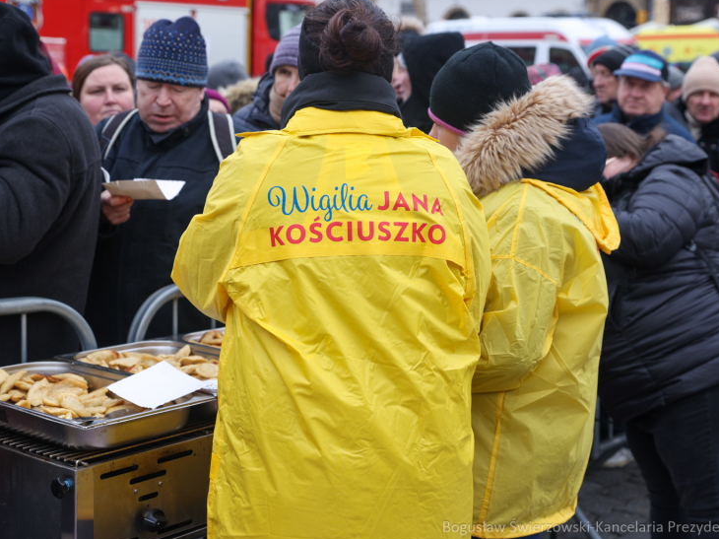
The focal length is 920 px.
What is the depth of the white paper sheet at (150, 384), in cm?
254.9
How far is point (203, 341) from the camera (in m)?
3.242
